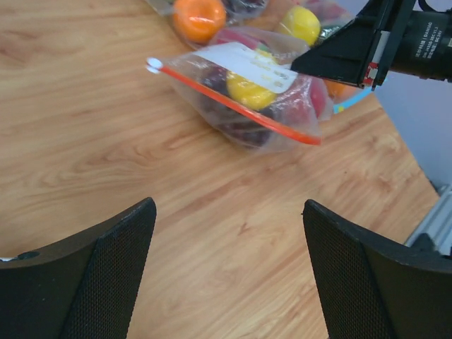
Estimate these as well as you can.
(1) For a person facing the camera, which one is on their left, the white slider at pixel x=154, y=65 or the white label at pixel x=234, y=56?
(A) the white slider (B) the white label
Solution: B
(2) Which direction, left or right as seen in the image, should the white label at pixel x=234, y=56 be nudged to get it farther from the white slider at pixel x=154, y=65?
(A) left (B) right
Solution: B
